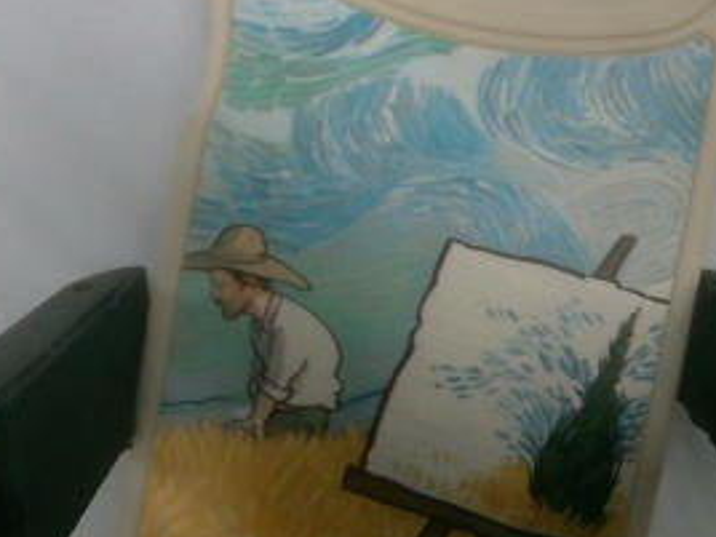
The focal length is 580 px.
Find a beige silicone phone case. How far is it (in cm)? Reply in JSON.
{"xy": [444, 174], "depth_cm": 7.5}
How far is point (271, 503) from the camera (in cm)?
7.5
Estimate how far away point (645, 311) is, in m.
0.08
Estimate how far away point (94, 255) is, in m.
0.10
